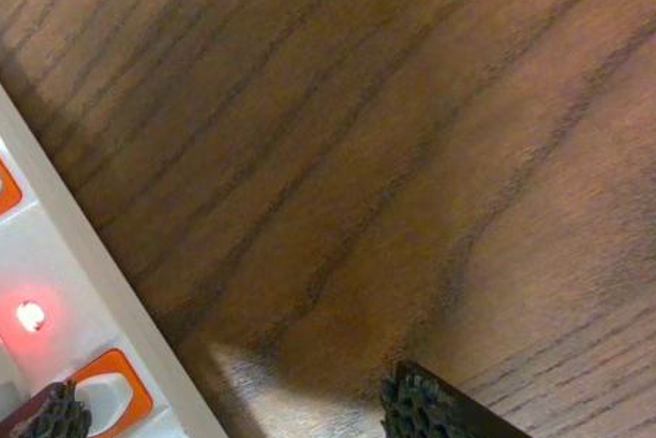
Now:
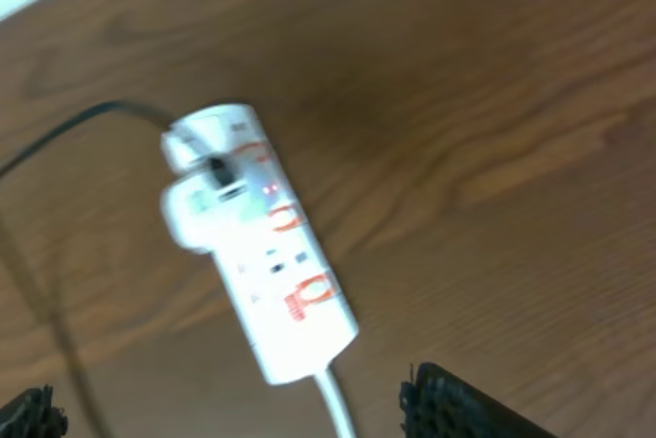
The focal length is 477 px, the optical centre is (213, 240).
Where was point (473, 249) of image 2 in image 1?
out of view
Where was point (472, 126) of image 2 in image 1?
out of view
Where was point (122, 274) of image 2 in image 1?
out of view
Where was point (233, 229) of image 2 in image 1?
out of view
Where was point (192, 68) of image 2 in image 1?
out of view
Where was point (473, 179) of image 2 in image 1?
out of view
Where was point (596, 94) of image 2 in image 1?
out of view
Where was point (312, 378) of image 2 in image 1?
out of view
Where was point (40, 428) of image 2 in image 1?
on the gripper
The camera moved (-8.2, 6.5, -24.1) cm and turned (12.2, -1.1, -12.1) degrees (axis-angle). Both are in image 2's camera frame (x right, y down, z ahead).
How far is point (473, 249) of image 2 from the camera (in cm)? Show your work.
Same point in image 1: out of view, so can't triangulate
Depth by eye ≈ 32.1 cm
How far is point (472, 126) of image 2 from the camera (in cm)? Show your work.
Same point in image 1: out of view, so can't triangulate
Depth by eye ≈ 33.9 cm
